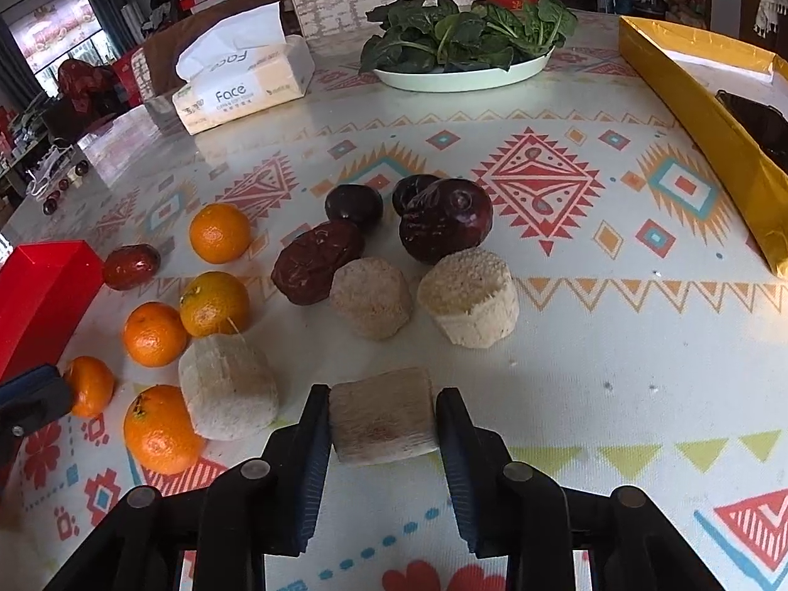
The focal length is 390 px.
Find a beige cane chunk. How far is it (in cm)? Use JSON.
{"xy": [381, 422], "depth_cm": 10.3}
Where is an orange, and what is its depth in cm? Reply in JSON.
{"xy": [89, 385], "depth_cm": 15.3}
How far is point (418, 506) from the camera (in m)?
0.11
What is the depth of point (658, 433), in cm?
10.2
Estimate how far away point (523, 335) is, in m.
0.14
